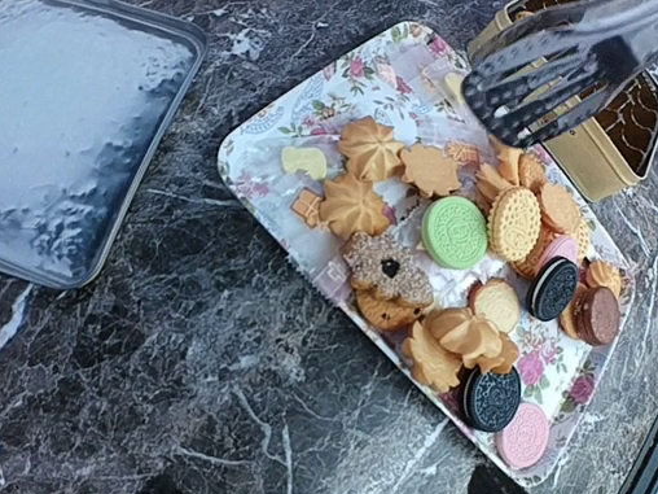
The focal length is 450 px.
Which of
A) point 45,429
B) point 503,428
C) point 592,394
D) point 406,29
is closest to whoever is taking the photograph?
point 45,429

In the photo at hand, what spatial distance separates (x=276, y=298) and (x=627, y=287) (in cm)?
29.6

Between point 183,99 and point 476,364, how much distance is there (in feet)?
0.78

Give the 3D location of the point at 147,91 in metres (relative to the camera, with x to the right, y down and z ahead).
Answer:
(-0.110, -0.095, 0.244)

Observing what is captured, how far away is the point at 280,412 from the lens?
0.22 m

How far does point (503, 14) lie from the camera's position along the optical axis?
30.0cm

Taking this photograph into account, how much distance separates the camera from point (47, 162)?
214 mm

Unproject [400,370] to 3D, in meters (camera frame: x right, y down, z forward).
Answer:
(0.042, 0.072, 0.251)

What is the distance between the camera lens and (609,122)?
325 millimetres

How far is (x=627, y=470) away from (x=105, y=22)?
535 millimetres

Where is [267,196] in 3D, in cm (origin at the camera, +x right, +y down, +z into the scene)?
(-3.5, -2.9, 25.0)

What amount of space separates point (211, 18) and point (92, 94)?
0.330ft

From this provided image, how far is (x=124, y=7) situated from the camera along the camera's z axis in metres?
0.26

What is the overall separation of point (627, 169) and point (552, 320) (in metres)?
0.14

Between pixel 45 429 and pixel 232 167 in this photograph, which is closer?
pixel 45 429

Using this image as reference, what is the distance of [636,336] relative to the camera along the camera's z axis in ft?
1.08

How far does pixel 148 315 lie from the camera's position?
21.5 centimetres

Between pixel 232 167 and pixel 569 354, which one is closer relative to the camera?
pixel 232 167

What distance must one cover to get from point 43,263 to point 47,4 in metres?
0.19

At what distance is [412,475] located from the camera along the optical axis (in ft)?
0.77

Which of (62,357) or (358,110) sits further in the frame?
(358,110)

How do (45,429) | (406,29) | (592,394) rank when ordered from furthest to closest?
1. (406,29)
2. (592,394)
3. (45,429)

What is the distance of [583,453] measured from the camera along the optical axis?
279 millimetres
